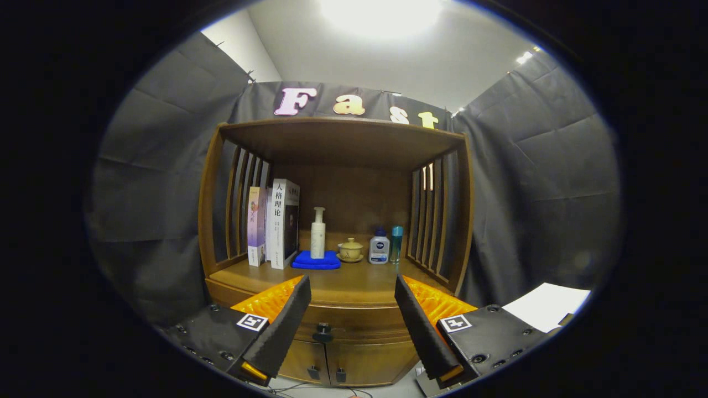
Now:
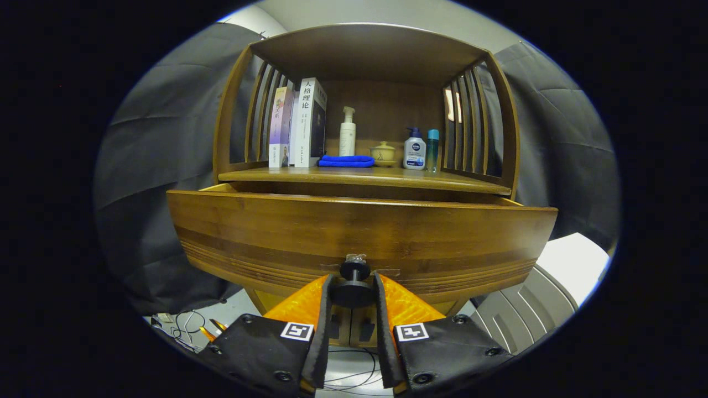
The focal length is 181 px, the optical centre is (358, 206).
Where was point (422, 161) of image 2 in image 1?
[385, 257]
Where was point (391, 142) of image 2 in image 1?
[359, 236]
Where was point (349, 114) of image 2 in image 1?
[320, 214]
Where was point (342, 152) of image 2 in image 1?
[313, 251]
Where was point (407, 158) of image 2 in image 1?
[371, 255]
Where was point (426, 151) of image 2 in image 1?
[390, 247]
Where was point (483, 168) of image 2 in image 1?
[437, 265]
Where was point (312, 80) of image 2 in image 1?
[283, 183]
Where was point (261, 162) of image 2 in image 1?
[242, 256]
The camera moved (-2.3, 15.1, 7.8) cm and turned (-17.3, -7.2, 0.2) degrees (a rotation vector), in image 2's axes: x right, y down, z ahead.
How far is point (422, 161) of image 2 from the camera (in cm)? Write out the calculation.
Match in image 1: (385, 257)
Lens distortion: too large to triangulate
Estimated depth ≈ 46.2 cm
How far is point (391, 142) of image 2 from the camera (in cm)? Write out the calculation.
Match in image 1: (359, 236)
Lens distortion: too large to triangulate
Estimated depth ≈ 53.7 cm
